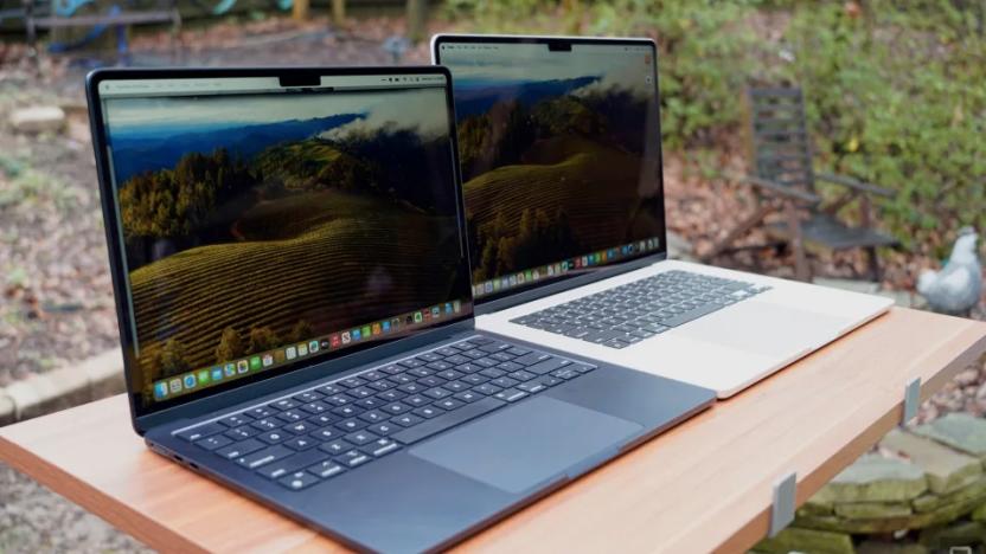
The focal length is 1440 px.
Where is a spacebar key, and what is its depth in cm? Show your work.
Pixel: (447, 420)
Endpoints: (395, 439), (506, 403)
Span in the image = √((506 - 395)² + (439 - 403)²) = 117 px
True span ≈ 7.3 cm
Distance from the camera = focal length × true span / span in the image = 1440 × 7.3 / 117 = 89.8 cm
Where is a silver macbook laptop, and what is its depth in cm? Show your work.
Pixel: (607, 220)
Endpoints: (433, 39), (756, 380)
Span in the image = √((756 - 433)² + (380 - 39)²) = 470 px
True span ≈ 37.4 cm
Distance from the camera = focal length × true span / span in the image = 1440 × 37.4 / 470 = 114.6 cm
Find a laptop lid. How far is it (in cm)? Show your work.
Pixel: (273, 220)
Endpoints: (113, 263), (454, 174)
Span in the image = √((454 - 113)² + (263 - 174)²) = 352 px
True span ≈ 23.1 cm
Distance from the camera = focal length × true span / span in the image = 1440 × 23.1 / 352 = 94.5 cm
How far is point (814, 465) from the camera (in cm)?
88.7
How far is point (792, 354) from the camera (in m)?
1.029
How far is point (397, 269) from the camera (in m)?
1.017
